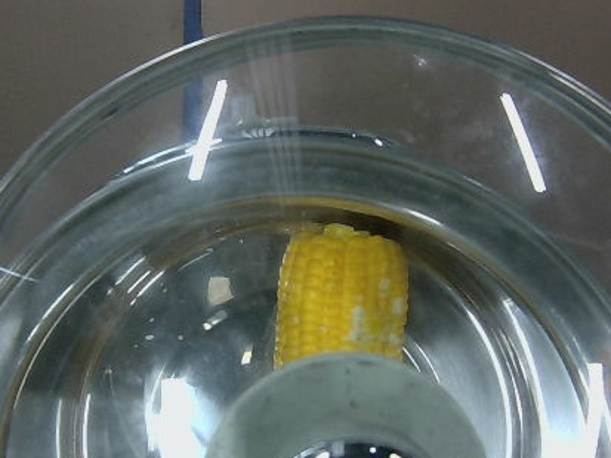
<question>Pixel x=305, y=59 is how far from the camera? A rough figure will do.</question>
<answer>Close to 0.20 meters.</answer>
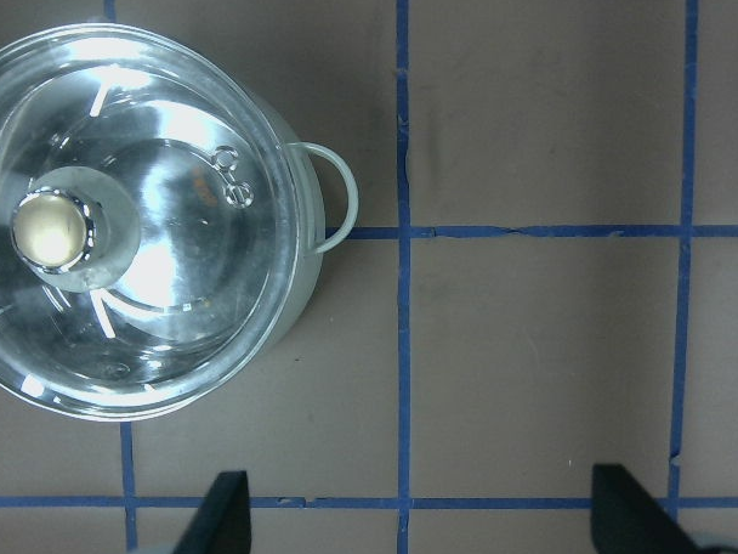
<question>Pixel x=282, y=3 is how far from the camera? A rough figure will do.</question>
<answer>Close to 0.46 meters.</answer>
